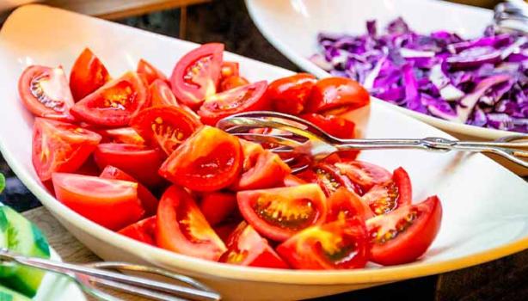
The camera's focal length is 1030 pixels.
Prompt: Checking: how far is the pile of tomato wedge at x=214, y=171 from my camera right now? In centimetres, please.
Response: 66.0 centimetres

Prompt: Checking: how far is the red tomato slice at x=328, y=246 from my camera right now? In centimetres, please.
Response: 61.9 centimetres

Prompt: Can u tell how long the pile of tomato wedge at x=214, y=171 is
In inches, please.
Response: 11.1 inches

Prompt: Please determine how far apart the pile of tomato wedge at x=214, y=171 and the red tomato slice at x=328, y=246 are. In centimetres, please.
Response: 9.3 centimetres

